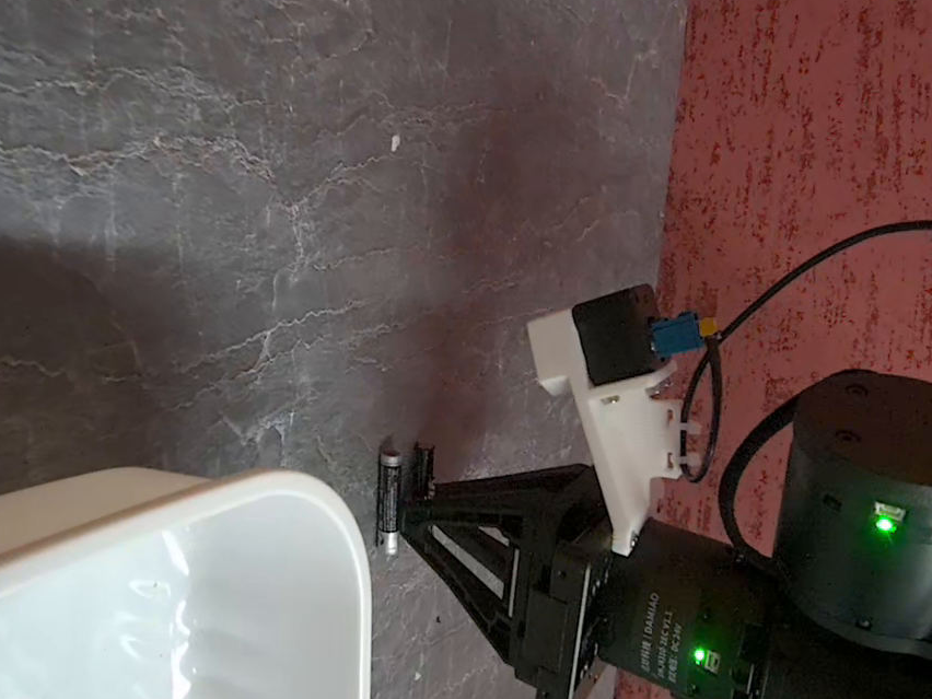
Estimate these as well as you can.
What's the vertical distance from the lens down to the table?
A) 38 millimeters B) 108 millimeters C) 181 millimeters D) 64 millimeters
C
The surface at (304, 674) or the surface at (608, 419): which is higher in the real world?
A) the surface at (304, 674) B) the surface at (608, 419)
B
